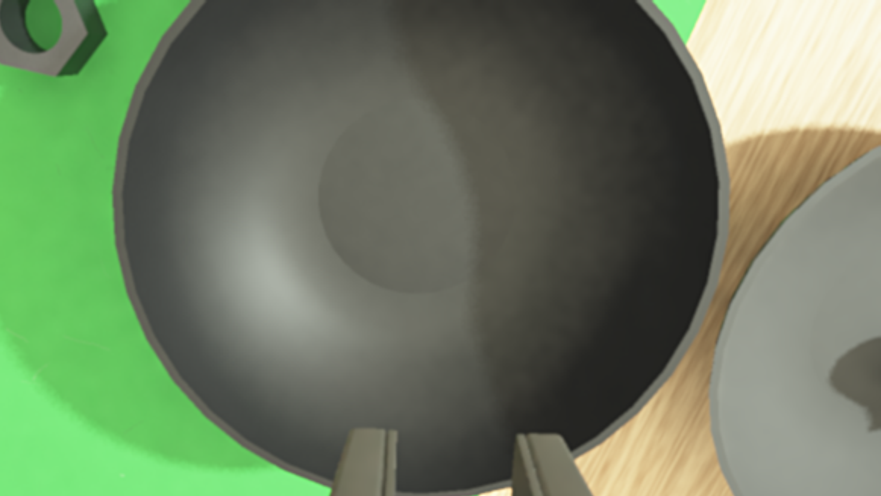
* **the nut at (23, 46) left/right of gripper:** left
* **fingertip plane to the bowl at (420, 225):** 15.2 centimeters
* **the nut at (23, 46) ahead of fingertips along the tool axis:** 14.6 centimeters
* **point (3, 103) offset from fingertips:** left by 15.3 centimeters, up by 5.1 centimeters and forward by 15.7 centimeters
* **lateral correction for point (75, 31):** left
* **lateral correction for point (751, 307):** right
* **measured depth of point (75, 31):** 23.3 centimeters
